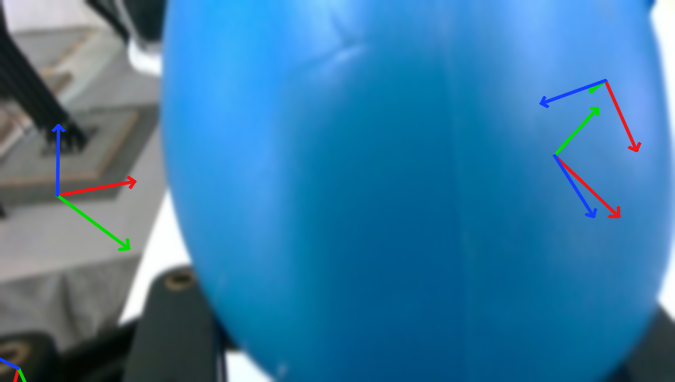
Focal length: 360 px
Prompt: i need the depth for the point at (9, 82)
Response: roughly 3.9 feet

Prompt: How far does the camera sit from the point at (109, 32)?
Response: roughly 7.4 feet

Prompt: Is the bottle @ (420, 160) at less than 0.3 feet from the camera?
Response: yes

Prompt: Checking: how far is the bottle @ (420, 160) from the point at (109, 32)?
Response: roughly 9.3 feet

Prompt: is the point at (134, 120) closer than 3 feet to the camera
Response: no

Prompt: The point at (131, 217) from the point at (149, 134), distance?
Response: roughly 1.5 feet

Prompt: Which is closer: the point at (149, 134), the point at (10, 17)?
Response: the point at (149, 134)

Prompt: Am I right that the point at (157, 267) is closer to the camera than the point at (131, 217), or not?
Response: yes

